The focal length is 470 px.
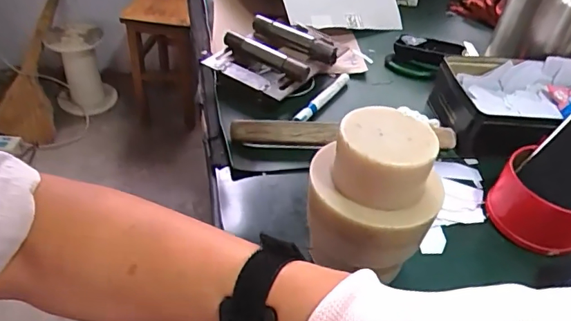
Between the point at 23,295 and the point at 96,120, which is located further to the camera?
the point at 96,120

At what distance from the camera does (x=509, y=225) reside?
51.4cm

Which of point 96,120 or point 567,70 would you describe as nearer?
point 567,70

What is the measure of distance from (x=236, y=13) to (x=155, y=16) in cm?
84.0

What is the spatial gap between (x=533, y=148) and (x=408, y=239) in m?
0.25

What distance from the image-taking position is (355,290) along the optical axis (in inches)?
9.46

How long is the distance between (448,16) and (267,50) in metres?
0.47

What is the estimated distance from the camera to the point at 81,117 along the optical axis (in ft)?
6.41

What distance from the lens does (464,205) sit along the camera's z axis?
53.5 cm

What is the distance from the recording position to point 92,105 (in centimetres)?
196.3

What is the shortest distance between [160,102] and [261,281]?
63.28 inches

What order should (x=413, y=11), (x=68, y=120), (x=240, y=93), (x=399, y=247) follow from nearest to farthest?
(x=399, y=247) → (x=240, y=93) → (x=413, y=11) → (x=68, y=120)

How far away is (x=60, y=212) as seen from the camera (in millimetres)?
310

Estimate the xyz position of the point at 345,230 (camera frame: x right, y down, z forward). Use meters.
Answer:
(0.048, 0.057, 0.380)

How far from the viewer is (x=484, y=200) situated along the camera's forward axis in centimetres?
55.2

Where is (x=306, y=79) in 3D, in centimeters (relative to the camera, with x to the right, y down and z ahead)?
(3.0, -11.3, 66.2)

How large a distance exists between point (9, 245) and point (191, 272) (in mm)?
117

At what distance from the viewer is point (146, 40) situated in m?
1.90

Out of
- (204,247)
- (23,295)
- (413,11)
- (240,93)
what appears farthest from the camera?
(413,11)

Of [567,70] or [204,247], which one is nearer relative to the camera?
[204,247]

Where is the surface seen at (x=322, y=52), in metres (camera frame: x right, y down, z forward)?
(0.055, -0.161, 0.700)

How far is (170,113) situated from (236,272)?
1.58 metres

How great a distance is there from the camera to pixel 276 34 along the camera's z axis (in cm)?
73.5
